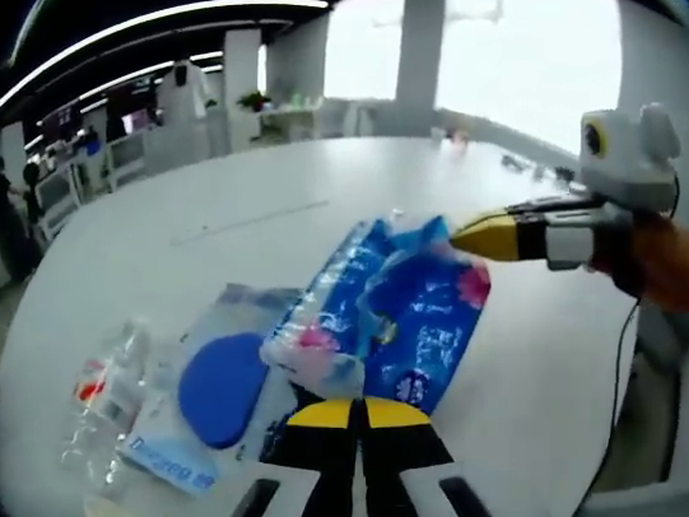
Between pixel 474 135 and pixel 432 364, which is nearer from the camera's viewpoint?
pixel 432 364

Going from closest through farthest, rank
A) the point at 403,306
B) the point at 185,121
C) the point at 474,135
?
the point at 403,306
the point at 185,121
the point at 474,135

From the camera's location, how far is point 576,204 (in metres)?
0.15

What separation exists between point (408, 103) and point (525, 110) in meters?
1.38

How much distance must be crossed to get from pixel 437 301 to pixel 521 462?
167 mm

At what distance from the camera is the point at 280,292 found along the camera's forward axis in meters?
0.27

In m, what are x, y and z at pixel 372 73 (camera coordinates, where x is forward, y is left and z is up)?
(2.929, -0.343, 2.438)

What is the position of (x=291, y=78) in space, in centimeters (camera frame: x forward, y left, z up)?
(452.3, 108.6, 366.6)

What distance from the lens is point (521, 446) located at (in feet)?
0.49

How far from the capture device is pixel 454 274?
16.3cm

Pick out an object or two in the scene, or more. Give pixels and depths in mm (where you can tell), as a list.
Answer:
- clear bag (251, 303)
- plastic bottle (106, 396)
- blue packet (408, 332): 140 mm

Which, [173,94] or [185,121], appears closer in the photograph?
[185,121]

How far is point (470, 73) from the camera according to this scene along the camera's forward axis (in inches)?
74.90

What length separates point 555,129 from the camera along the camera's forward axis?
4.800 ft

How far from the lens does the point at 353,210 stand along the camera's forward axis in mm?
483

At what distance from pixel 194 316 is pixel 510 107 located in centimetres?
256.5

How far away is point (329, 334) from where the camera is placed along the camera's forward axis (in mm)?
138

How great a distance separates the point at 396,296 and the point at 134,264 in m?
0.42
